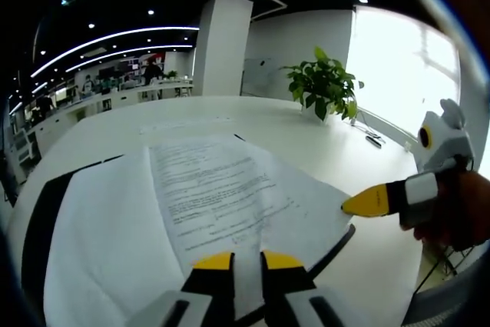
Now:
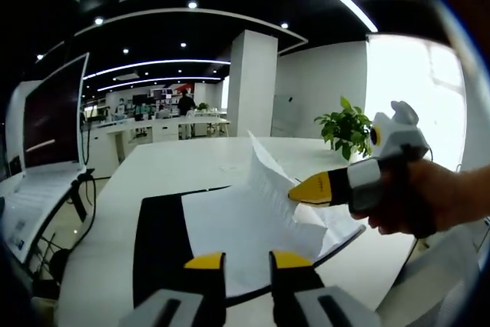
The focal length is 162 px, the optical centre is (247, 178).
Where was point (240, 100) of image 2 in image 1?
[206, 63]
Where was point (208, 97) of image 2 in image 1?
[179, 65]
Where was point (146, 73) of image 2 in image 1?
[114, 46]
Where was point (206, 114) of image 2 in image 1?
[173, 81]
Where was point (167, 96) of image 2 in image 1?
[134, 67]
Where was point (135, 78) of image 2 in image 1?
[103, 52]
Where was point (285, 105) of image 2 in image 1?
[256, 69]
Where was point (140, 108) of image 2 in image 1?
[107, 82]
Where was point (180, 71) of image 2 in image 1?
[149, 40]
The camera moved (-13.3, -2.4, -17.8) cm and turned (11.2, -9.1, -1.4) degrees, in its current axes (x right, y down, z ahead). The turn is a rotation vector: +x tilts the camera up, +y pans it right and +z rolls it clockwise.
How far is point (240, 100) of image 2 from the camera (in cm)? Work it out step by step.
In image 1: (206, 63)
Lens distortion: too large to triangulate
Estimated depth ~ 264.9 cm
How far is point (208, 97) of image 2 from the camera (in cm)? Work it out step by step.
In image 1: (179, 65)
Lens distortion: too large to triangulate
Estimated depth ~ 623.0 cm
